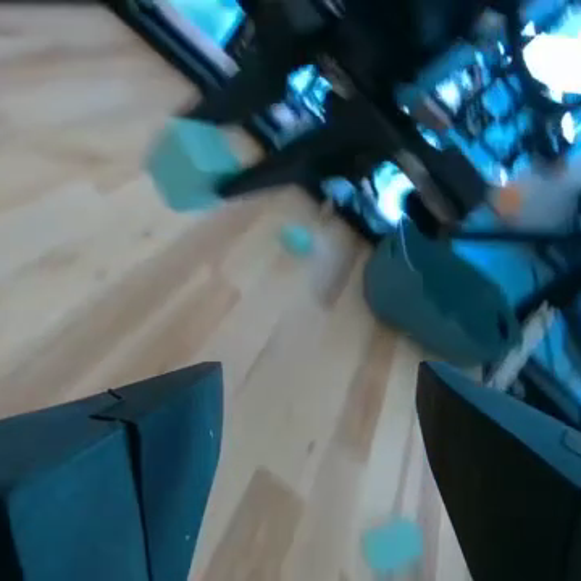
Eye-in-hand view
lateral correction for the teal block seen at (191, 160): Left.
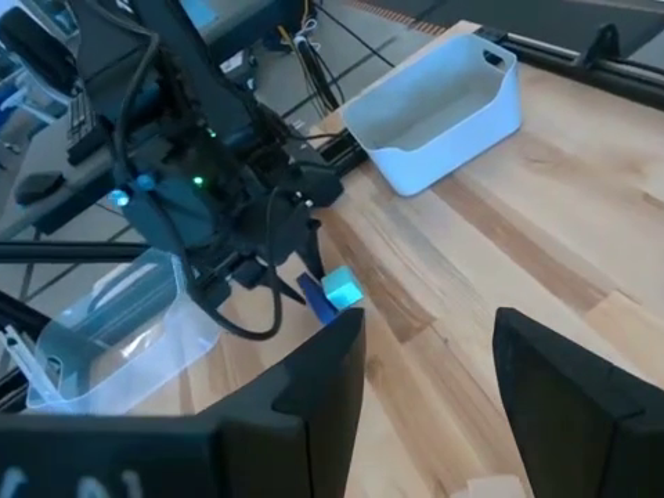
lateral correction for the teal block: Left.
